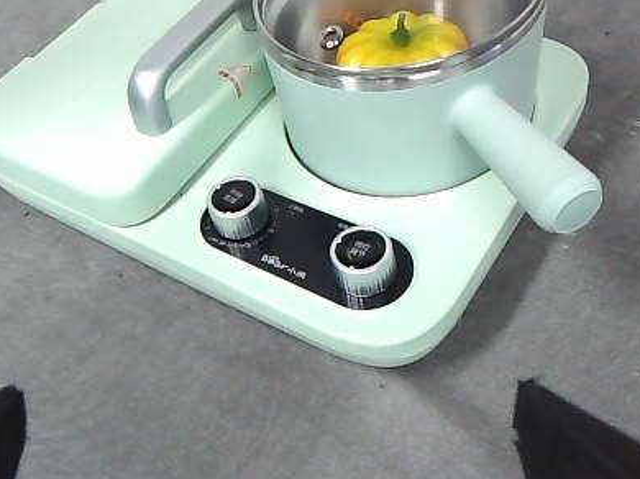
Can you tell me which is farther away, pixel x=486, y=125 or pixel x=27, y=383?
Pixel x=27, y=383
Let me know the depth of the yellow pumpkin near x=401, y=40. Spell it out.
Forty-three centimetres
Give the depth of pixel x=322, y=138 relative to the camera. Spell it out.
Forty-two centimetres
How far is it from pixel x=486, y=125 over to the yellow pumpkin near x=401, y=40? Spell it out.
Nine centimetres
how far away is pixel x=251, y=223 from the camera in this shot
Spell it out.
Forty-two centimetres
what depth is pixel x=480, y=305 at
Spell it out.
Forty-four centimetres
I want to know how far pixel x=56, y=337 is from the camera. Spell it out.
Forty-eight centimetres
